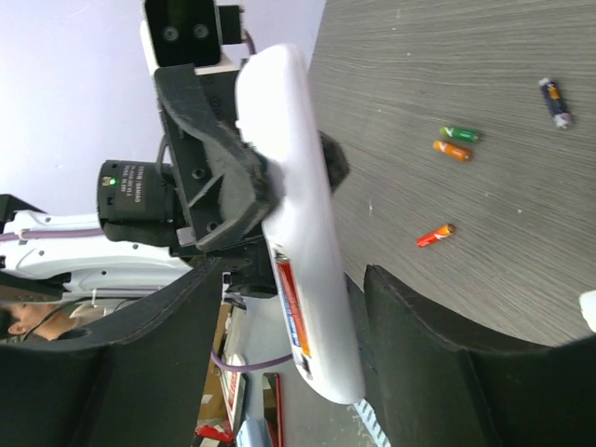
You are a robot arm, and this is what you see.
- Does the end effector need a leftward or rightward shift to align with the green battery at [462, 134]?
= right
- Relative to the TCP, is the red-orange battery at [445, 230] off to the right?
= Yes.
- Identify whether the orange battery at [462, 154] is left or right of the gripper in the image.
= right
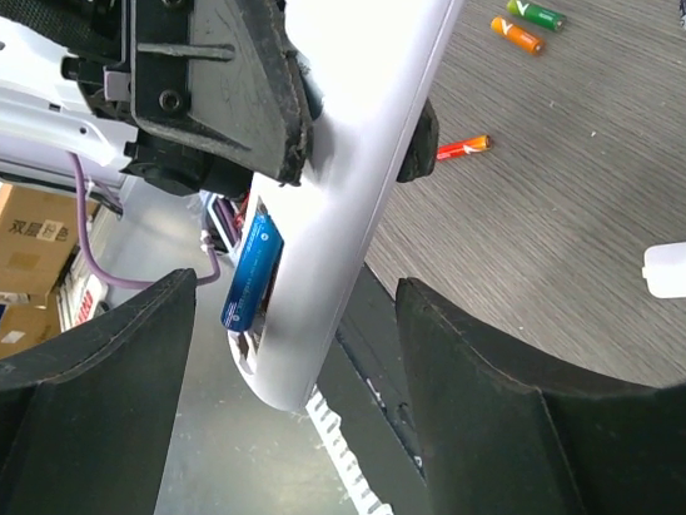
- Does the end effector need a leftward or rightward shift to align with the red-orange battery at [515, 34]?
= right
